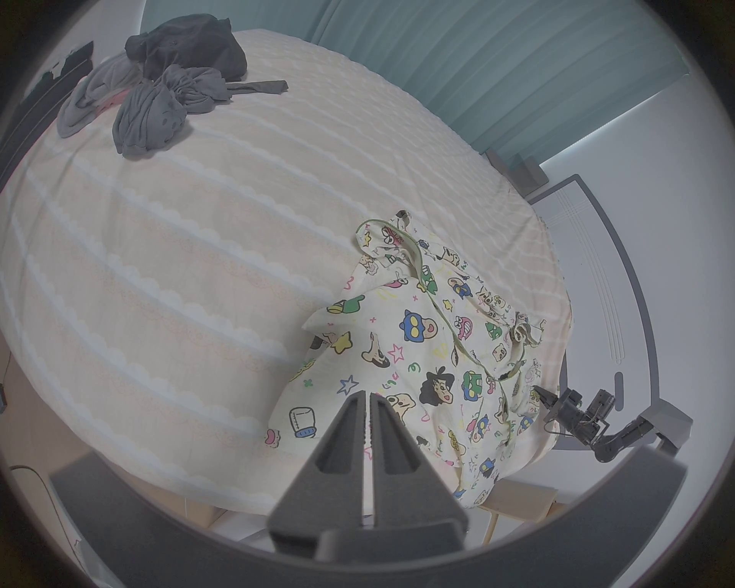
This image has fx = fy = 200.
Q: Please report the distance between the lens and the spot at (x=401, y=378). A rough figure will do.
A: The spot at (x=401, y=378) is at a depth of 22 centimetres.
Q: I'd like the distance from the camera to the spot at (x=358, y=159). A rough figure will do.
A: The spot at (x=358, y=159) appears at a camera distance of 33 centimetres.
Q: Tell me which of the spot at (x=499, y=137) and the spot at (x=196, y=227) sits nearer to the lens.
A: From the camera's viewpoint, the closer of the spot at (x=499, y=137) and the spot at (x=196, y=227) is the spot at (x=196, y=227).
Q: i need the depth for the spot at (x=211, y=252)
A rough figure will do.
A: The camera sees the spot at (x=211, y=252) at a depth of 17 centimetres.
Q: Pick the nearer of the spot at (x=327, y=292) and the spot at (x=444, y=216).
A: Out of the spot at (x=327, y=292) and the spot at (x=444, y=216), closest to the camera is the spot at (x=327, y=292).
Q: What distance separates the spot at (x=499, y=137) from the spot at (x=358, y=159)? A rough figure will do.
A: In the real scene, the spot at (x=499, y=137) and the spot at (x=358, y=159) are separated by 148 centimetres, point to point.
